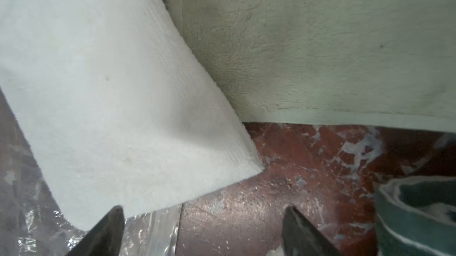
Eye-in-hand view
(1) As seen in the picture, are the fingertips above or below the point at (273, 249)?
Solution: The fingertips appear above the point at (273, 249) in the picture.
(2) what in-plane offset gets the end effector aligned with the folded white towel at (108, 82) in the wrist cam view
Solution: The offset is 6.3 centimetres to the left and 3.9 centimetres up.
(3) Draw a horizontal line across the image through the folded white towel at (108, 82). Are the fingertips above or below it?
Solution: The fingertips appear below the folded white towel at (108, 82) in the image.
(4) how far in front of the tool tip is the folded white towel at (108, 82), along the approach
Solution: Something like 5.9 centimetres.
